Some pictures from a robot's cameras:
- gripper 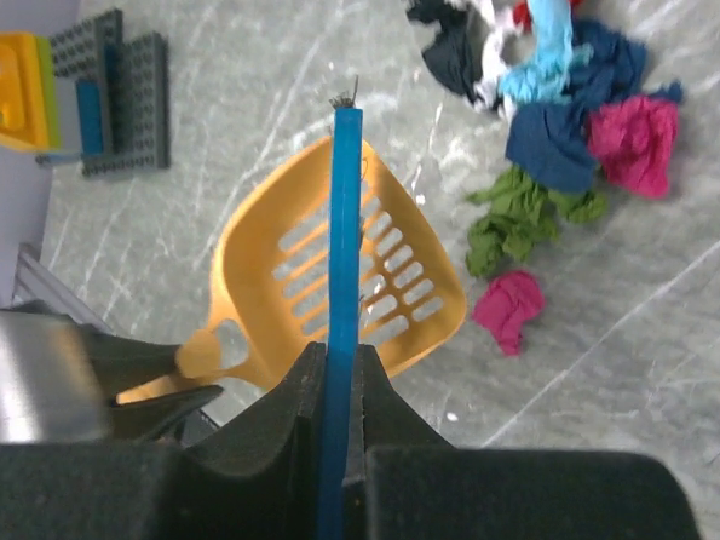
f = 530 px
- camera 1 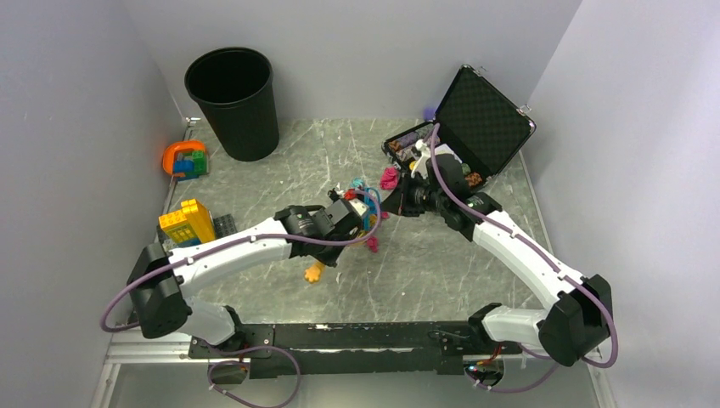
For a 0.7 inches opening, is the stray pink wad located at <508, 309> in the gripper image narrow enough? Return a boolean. False
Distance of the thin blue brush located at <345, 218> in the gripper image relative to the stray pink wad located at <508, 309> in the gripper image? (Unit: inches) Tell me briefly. Around 7.0 inches, point to point.
